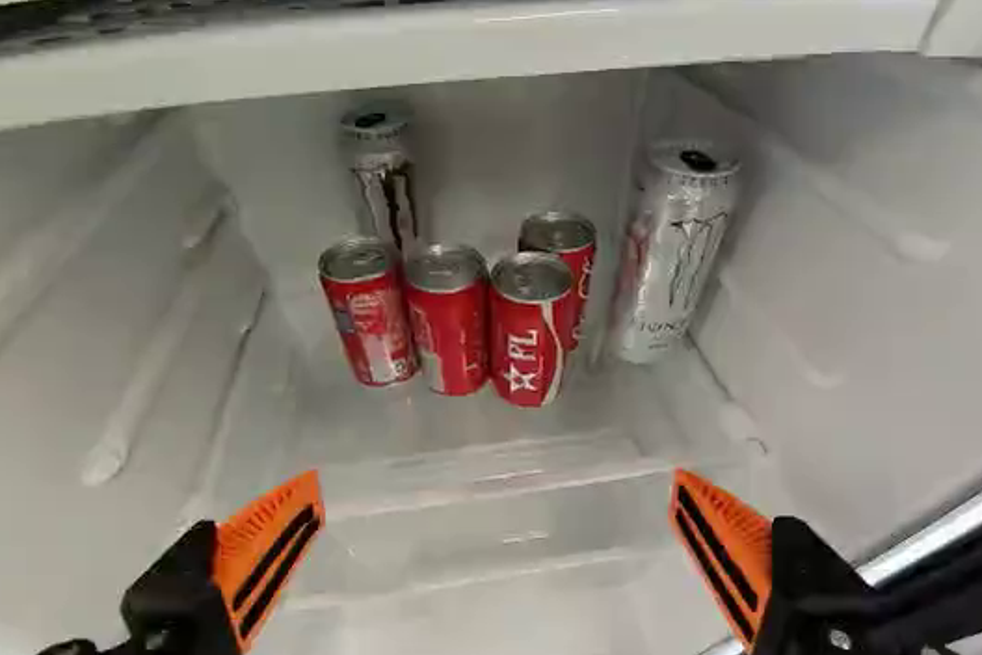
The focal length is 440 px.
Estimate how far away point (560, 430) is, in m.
0.530
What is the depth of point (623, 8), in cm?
12.3
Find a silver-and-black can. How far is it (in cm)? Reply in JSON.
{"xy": [380, 183], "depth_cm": 33.6}
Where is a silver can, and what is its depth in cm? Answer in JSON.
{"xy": [674, 261], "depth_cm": 29.6}
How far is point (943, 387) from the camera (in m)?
0.190
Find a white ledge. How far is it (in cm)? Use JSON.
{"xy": [439, 54], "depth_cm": 12.5}
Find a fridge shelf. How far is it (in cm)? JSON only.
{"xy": [493, 460], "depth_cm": 51.4}
